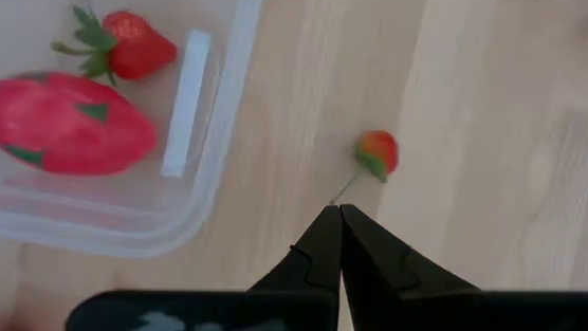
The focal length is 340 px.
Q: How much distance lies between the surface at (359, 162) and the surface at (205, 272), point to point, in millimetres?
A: around 110 millimetres
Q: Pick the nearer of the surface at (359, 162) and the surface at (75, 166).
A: the surface at (75, 166)
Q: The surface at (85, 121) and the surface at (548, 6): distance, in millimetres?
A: around 276 millimetres
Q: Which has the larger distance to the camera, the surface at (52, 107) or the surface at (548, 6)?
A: the surface at (548, 6)
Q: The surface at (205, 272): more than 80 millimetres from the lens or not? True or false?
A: true
